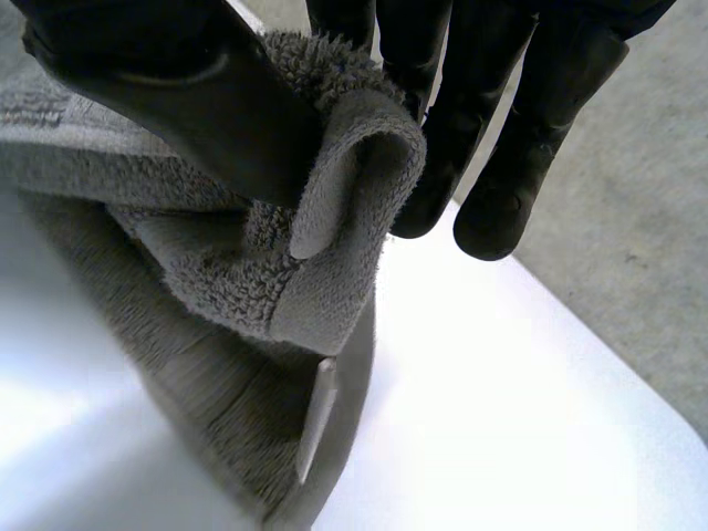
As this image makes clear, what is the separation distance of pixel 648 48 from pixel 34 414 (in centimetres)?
66.5

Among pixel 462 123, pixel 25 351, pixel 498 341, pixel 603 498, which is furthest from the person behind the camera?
pixel 498 341

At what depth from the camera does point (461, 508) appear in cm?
25.7

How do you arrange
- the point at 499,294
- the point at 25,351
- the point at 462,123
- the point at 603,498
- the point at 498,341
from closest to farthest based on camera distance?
the point at 462,123, the point at 25,351, the point at 603,498, the point at 498,341, the point at 499,294

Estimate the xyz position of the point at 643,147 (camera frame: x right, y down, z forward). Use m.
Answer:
(0.364, -0.142, 0.536)

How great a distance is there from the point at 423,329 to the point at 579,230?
0.354 m

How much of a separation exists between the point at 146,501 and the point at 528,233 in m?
0.588

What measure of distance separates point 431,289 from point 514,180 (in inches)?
12.55

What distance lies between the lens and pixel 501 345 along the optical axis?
16.73 inches

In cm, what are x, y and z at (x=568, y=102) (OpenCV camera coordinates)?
(5.5, -4.0, 10.9)

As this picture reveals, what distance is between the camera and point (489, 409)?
338mm

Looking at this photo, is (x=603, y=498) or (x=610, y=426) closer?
(x=603, y=498)

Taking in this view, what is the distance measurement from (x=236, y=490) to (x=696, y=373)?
624mm

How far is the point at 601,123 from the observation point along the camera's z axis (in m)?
0.553

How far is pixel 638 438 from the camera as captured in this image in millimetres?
455

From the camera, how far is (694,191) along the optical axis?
52.0 cm

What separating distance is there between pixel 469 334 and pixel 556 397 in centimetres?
10.5

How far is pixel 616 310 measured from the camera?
594 mm

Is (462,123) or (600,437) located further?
(600,437)

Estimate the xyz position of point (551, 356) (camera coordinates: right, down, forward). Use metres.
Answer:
(0.219, 0.103, 0.471)

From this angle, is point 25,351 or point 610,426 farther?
point 610,426

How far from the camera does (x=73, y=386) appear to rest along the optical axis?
188mm

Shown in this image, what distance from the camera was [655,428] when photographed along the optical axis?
500 mm
